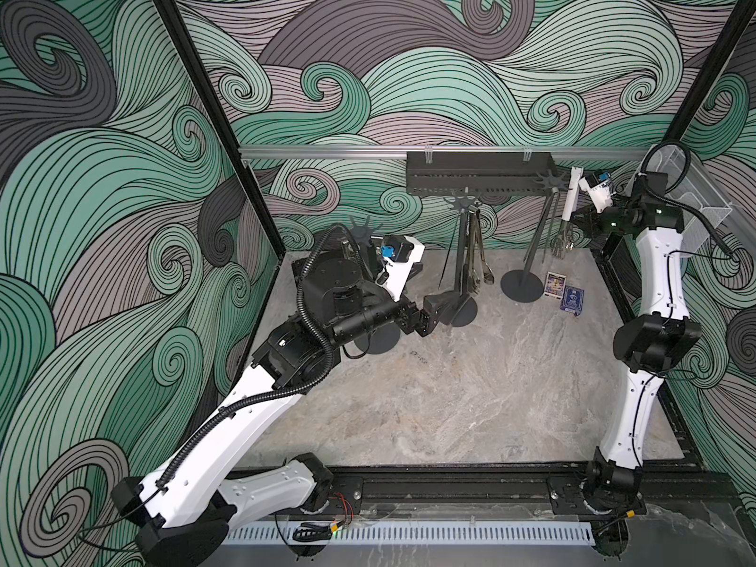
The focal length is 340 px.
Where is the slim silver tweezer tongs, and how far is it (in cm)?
(565, 236), 87.7 cm
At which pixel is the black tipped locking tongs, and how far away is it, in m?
(474, 216), 0.752 m
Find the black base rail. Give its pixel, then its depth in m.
(589, 482), 0.676 m
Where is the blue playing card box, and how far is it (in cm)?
(572, 300), 107.7 cm
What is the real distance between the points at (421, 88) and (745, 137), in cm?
73.9
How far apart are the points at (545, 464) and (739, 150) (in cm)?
83.2
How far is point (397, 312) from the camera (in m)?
0.519
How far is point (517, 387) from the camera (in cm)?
91.7
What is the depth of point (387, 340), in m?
1.013
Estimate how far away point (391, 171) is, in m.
1.030
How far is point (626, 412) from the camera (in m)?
0.637
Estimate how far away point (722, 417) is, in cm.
79.8
